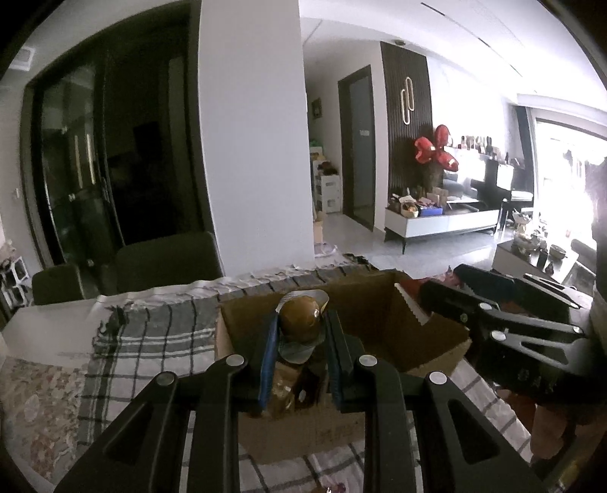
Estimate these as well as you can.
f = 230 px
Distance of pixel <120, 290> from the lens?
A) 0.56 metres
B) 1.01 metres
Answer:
A
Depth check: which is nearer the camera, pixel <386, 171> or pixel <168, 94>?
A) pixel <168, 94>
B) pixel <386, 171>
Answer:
A
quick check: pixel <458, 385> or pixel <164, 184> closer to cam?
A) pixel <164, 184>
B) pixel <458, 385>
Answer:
B
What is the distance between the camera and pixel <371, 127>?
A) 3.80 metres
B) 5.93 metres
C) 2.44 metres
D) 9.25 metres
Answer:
C
